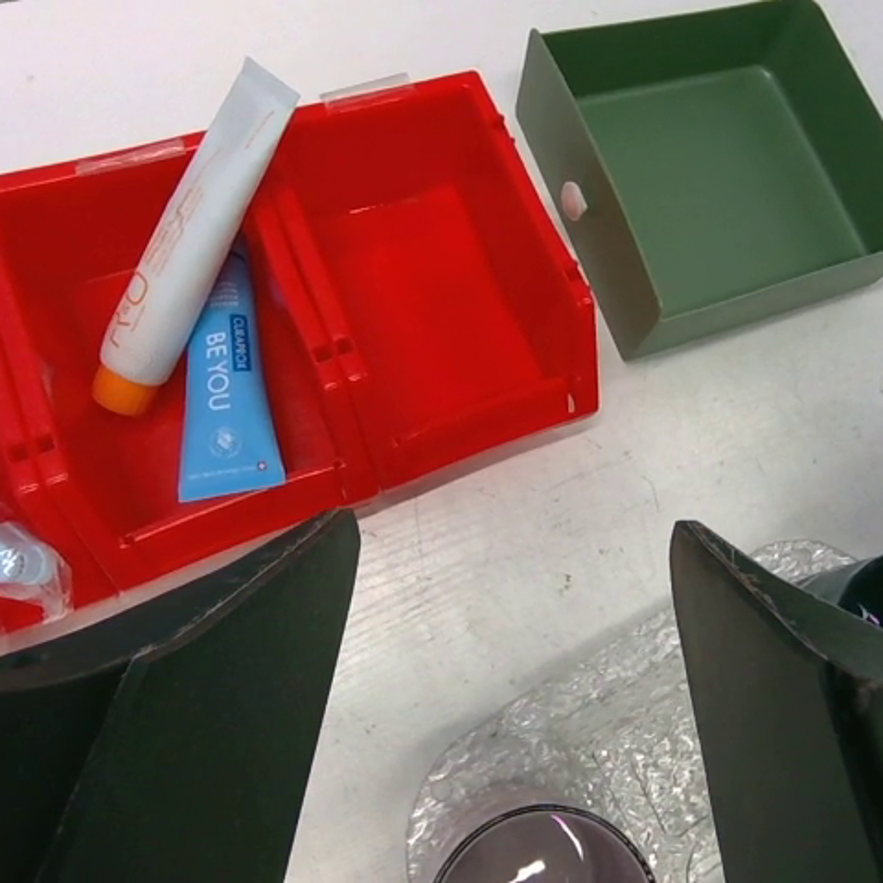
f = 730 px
How far ahead along the tool axis is the tray at 631,738 from the TCP? Tell me briefly.
Answer:
About 1.4 inches along the axis.
Where does the grey cup at 536,858 sit laterally compared with the fingertips? Tell me briefly.
Answer:
0.2 inches right.
Could you work out how far sideways the hand needs to shift to line up with the green bin at 742,166? Tell me briefly.
Answer:
Something like 5.4 inches right.
I need the distance from the fingertips to the blue toothpaste tube at 232,394. Tell me briefly.
Answer:
It's 9.1 inches.
Give the along-axis distance from the fingertip plane to the green bin at 742,166. Tell me briefly.
Answer:
Around 14.4 inches forward.
